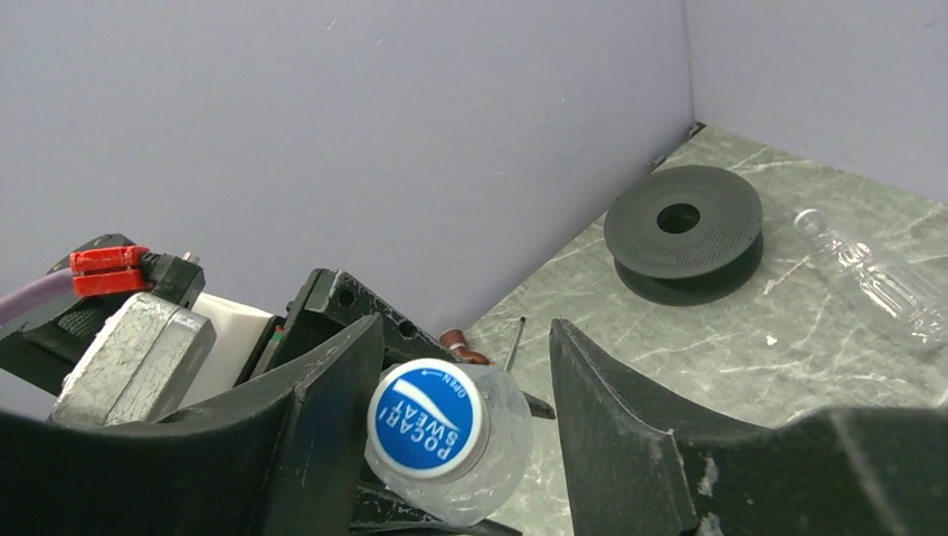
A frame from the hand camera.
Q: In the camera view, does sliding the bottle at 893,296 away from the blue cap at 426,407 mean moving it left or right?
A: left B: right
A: B
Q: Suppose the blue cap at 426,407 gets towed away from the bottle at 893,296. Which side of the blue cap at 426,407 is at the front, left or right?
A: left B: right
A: A
